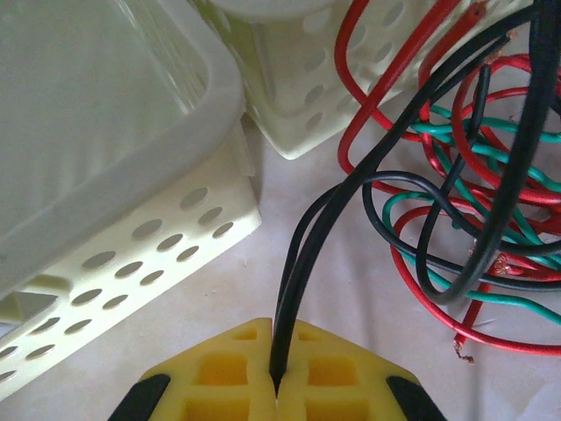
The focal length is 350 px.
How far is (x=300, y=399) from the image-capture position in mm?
57

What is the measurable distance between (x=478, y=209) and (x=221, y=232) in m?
0.094

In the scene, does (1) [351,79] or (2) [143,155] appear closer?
(2) [143,155]

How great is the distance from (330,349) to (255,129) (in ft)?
0.369

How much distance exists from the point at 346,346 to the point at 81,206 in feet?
0.198

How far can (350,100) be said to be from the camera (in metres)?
0.135

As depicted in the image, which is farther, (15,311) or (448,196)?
(448,196)

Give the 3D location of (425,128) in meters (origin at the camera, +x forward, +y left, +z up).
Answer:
(0.128, -0.056, 0.032)

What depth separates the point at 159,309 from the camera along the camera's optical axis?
0.449 feet

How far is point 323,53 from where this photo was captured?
0.102 meters

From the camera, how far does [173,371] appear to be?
0.216 ft

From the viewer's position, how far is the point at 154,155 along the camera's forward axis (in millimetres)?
64

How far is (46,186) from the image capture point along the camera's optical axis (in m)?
0.163

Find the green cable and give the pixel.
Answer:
(491, 127)

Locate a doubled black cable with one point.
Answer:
[302, 263]

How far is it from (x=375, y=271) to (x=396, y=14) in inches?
3.44

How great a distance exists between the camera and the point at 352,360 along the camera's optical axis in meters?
0.070

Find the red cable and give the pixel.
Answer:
[421, 35]

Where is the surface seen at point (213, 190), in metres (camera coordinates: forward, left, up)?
(0.095, 0.017, 0.006)

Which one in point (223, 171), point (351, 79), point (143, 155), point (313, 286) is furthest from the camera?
point (313, 286)
